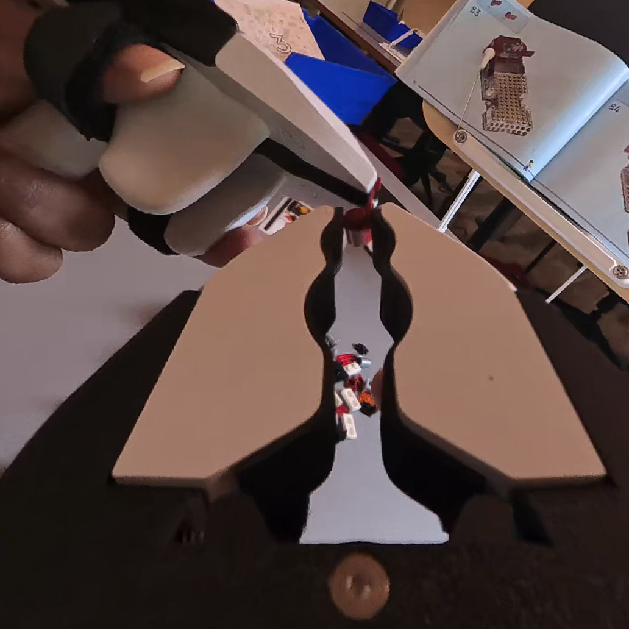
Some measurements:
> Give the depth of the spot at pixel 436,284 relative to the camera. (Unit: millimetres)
95 mm.
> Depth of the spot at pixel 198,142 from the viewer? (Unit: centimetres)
13.5 cm.
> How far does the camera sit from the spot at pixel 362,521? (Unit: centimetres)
31.3 cm.
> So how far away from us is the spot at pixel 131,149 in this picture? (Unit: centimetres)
13.4 cm.
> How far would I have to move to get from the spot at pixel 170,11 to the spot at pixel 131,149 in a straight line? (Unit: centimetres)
3.9 cm.
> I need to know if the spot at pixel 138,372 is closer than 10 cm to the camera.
Yes.
